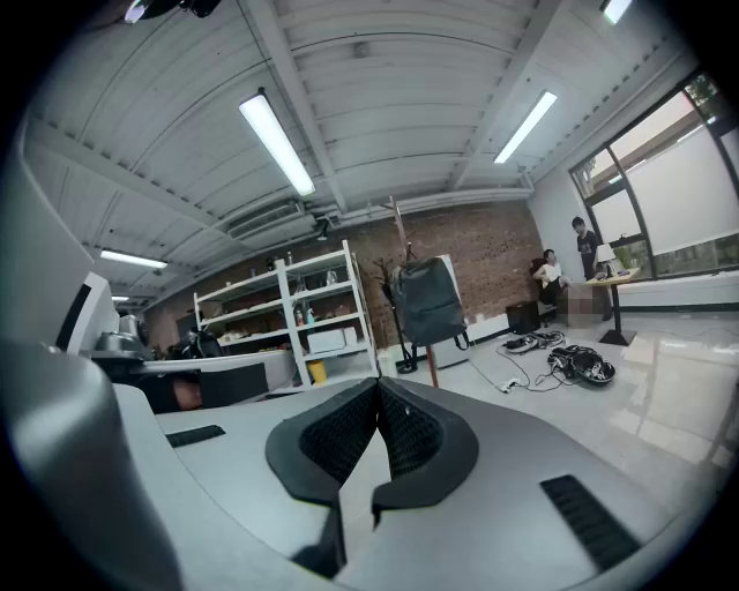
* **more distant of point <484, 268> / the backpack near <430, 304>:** point <484, 268>
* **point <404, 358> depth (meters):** 2.48
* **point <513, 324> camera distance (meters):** 2.49
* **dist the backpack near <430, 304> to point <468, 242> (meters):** 2.56
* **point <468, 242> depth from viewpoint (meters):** 2.73
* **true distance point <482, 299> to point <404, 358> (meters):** 1.63
